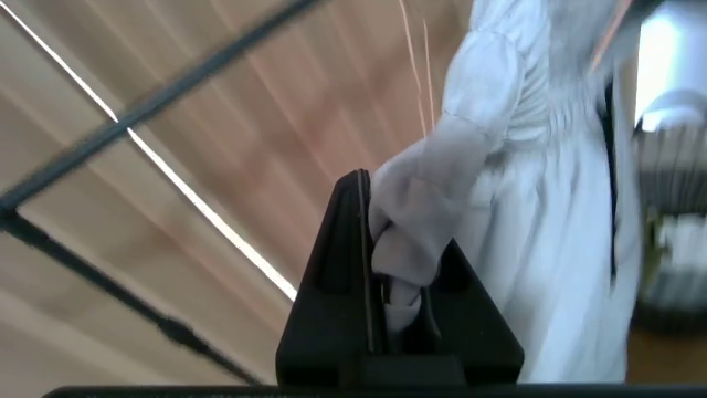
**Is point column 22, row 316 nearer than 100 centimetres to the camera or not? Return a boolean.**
True

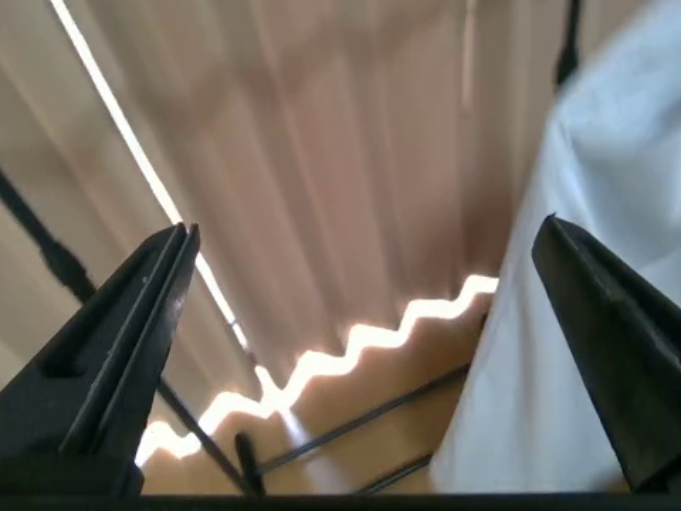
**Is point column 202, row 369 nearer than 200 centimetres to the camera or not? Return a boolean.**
True

